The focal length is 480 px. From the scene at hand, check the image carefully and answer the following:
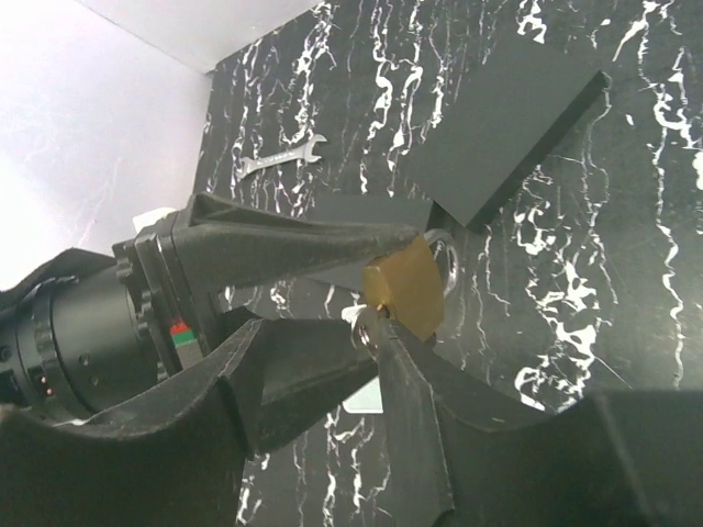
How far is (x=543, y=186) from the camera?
1.346ft

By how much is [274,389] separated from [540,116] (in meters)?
0.340

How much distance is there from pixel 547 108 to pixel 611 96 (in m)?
0.049

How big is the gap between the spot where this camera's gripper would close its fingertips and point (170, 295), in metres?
0.045

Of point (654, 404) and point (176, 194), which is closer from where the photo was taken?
point (654, 404)

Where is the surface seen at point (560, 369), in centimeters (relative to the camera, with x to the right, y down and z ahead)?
(15.8, 8.1, 36.8)

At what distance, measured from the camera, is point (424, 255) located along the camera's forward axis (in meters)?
0.170

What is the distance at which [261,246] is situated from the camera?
0.503 feet

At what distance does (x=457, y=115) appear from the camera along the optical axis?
0.455 metres

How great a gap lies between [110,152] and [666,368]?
2.578 ft

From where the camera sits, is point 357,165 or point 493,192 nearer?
point 493,192

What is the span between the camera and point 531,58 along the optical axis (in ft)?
1.377

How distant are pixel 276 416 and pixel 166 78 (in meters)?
0.838

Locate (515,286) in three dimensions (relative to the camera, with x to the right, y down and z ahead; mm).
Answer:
(137, 19, 406)

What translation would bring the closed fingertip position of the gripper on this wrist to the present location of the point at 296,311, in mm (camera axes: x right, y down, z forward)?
(-52, 38, 422)

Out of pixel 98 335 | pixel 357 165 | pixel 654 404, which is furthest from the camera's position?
pixel 357 165

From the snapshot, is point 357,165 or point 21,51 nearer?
point 357,165

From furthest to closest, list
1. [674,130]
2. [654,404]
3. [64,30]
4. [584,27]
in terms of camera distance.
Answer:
[64,30] > [584,27] > [674,130] > [654,404]

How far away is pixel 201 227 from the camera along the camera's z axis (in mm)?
150

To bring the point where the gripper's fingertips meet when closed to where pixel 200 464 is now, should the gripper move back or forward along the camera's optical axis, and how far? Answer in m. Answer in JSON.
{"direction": "back", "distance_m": 0.077}

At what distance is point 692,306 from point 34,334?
377mm

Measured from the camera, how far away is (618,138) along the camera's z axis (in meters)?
0.380

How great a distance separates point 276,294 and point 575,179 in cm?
36.0

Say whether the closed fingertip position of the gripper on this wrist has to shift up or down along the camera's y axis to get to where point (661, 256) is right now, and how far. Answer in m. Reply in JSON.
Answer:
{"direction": "up", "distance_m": 0.024}

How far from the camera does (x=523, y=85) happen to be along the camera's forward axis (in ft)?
1.374

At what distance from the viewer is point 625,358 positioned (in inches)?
13.48

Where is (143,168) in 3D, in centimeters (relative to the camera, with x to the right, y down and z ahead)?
(-35.9, -16.3, 80.1)
